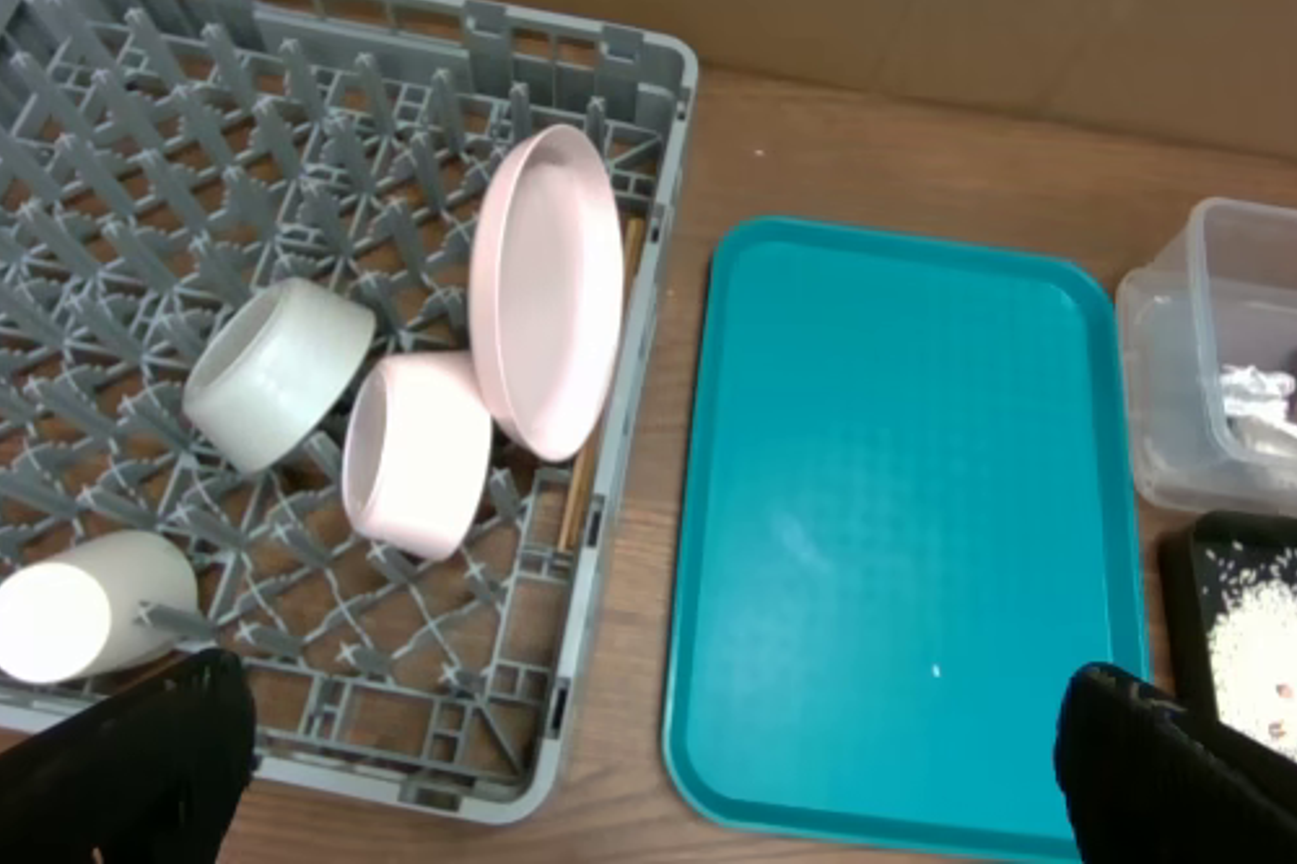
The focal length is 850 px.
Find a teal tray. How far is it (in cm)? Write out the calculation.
Location: (906, 582)
Endpoints: (682, 515), (1138, 566)
Span in pixels = sqrt((1138 - 682)^2 + (566 - 515)^2) = 459 px
Physical span ≈ 30.5 cm
Depth = focal length * physical span / span in pixels = 850 * 30.5 / 459 = 56.5 cm
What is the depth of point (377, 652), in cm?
45.9
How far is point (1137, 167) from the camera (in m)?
0.699
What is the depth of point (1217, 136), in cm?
70.1
